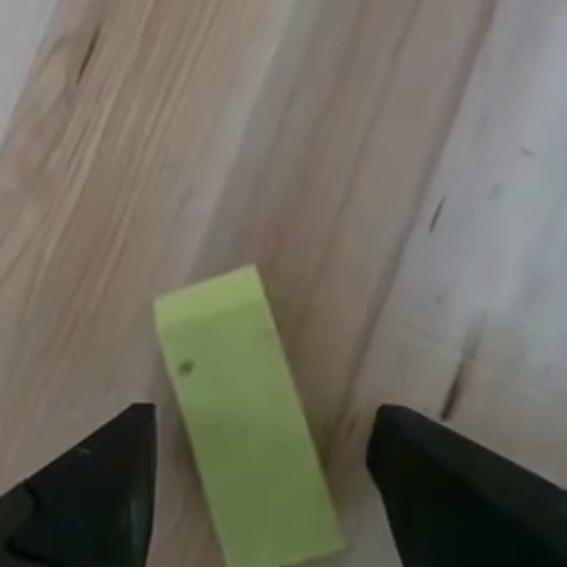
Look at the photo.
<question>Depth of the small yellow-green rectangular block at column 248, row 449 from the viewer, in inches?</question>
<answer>3.9</answer>
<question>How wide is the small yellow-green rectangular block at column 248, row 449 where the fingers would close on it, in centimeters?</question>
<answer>1.8</answer>
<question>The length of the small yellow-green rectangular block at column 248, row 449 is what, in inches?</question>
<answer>1.8</answer>
